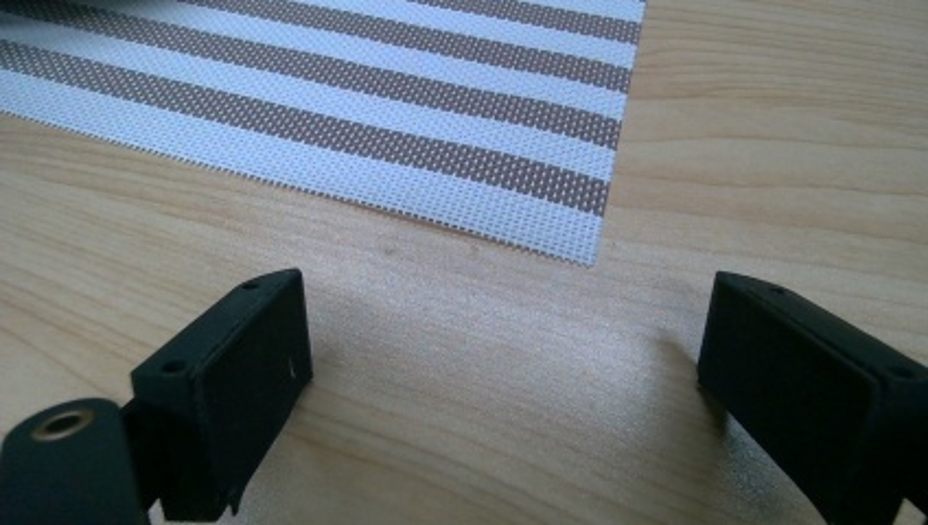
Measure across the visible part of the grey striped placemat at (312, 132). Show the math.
Physical size ≈ 15.0 cm
Edge pixels: (82, 132), (618, 132)
Size in pixels = 618 - 82 = 536 px
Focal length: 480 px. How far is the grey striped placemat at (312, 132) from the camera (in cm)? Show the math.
Depth = focal length * physical size / size in pixels = 480 * 15.0 / 536 = 13.4 cm
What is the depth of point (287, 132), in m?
0.132
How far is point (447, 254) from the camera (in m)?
0.114
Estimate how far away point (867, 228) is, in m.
0.118
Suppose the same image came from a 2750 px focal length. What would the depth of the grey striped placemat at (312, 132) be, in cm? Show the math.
Depth = focal length * physical size / size in pixels = 2750 * 15.0 / 536 = 77.0 cm
